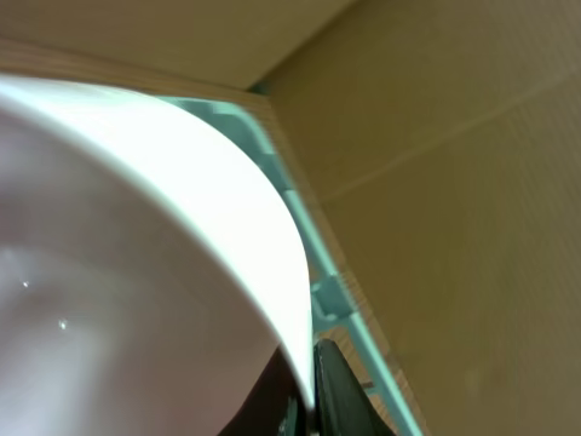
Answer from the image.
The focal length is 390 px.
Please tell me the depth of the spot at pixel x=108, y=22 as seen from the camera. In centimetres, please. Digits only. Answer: 31.3
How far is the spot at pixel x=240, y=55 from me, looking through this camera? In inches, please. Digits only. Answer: 16.9
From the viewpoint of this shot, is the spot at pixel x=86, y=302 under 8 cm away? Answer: no
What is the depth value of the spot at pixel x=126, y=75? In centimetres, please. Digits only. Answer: 34.5
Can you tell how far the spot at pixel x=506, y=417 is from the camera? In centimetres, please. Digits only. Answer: 44.2
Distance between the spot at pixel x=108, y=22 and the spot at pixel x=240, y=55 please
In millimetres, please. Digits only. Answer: 150
